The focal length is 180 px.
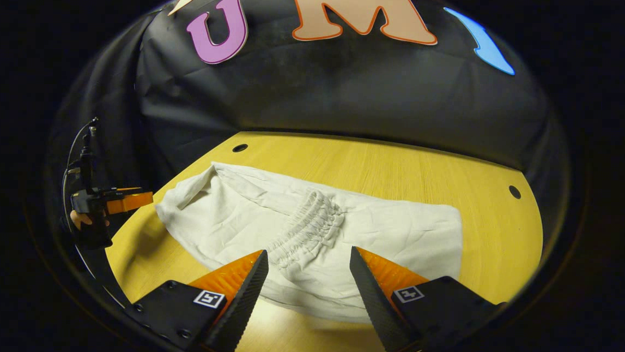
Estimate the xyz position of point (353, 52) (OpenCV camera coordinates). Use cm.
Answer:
(8.6, -28.5, 26.2)

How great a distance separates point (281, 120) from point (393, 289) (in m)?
0.494

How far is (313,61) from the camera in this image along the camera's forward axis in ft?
1.005

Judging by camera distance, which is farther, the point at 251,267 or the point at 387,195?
the point at 387,195

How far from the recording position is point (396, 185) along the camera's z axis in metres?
0.292

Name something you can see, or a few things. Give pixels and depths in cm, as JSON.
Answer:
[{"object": "table", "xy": [447, 170], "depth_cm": 29.9}]

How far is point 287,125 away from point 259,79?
0.574 ft

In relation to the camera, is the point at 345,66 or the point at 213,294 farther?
the point at 345,66

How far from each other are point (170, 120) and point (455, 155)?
109.3 centimetres

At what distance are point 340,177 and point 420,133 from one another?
233mm

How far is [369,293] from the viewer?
83 millimetres

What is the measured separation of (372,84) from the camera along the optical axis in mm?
305

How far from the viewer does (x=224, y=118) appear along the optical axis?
24.12 inches

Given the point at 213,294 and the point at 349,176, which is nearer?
the point at 213,294

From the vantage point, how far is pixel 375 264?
0.351ft

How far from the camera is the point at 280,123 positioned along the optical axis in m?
0.482

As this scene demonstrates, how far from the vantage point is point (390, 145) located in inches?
15.53

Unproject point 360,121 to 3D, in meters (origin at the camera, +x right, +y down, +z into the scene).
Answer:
(0.115, -0.146, 0.381)
